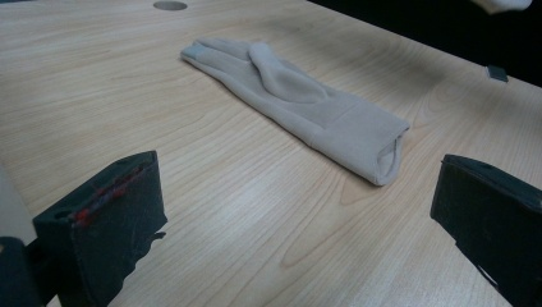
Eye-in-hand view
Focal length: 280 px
Seen from the camera, the point at (171, 73) lies at a depth of 27.5 centimeters.
From the viewpoint of this photo, the point at (294, 211) is 17.1 centimeters away.
The offset in depth of the point at (427, 82) relative to the point at (327, 287) is 19.1 centimeters.
